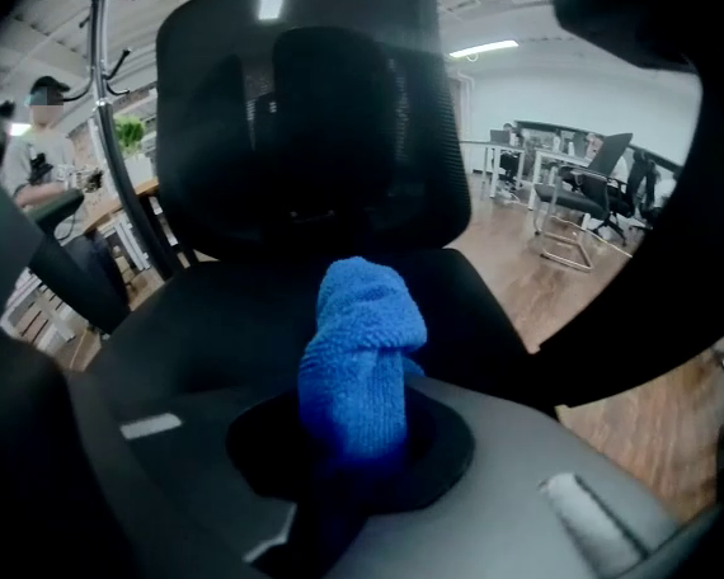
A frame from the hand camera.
- closest to lens, the surface at x=422, y=266 or the surface at x=344, y=343: The surface at x=344, y=343
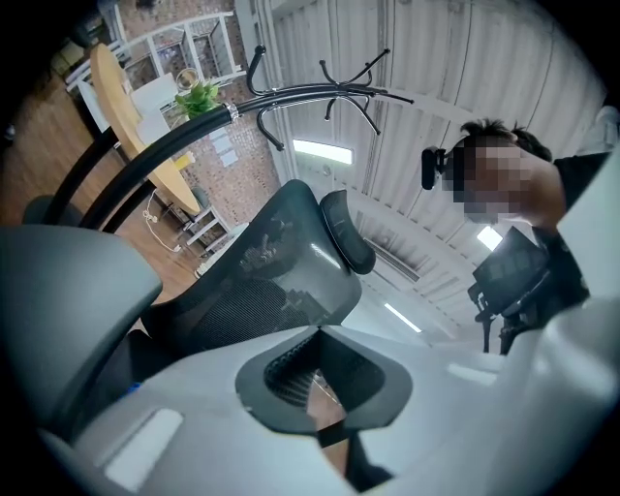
- closest to lens, the surface at x=181, y=275 or the surface at x=404, y=223: The surface at x=181, y=275
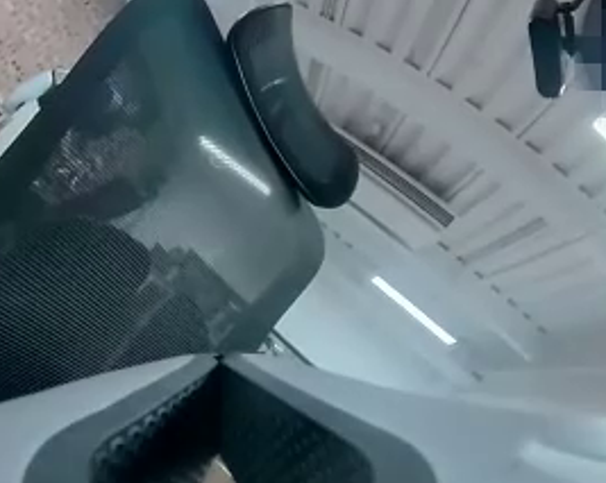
- closest to lens, the surface at x=71, y=23 or the backrest at x=82, y=250: The backrest at x=82, y=250
